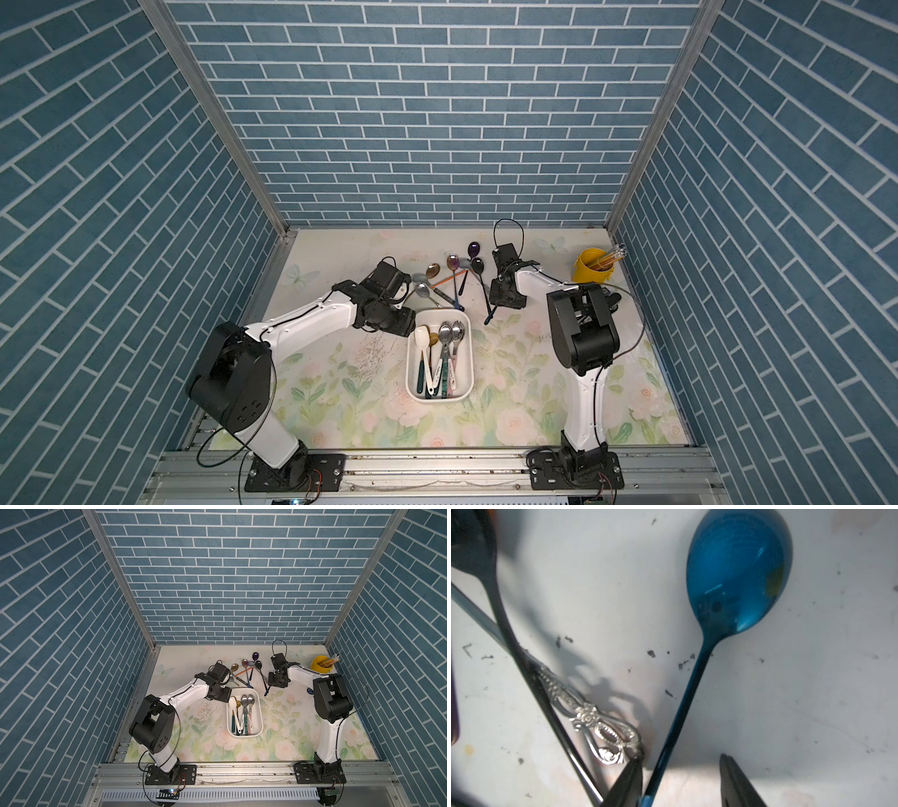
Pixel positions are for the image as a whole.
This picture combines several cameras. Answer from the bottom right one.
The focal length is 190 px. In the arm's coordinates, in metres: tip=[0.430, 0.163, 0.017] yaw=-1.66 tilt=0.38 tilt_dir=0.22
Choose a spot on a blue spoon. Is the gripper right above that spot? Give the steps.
Blue spoon: pixel (737, 565)
Where the gripper would land: (674, 756)
Offset right in the picture ≈ 0.024 m
Offset up in the picture ≈ 0.081 m
Picture right, in the arm's axes = (cos(yaw), sin(yaw)) = (cos(-1.66), sin(-1.66)) = (-0.089, -0.996)
Picture up, in the arm's axes = (-sin(yaw), cos(yaw)) = (0.996, -0.089)
Move = offset right * picture right + offset up * picture up = 0.024 * (-0.089, -0.996) + 0.081 * (0.996, -0.089) = (0.079, -0.031) m
Goal = tip + move = (0.430, 0.163) + (0.079, -0.031) = (0.509, 0.132) m
Length of the move = sqrt(0.079^2 + (-0.031)^2) = 0.085 m
Lined up (within 0.02 m)? 0.085 >= 0.02, so no
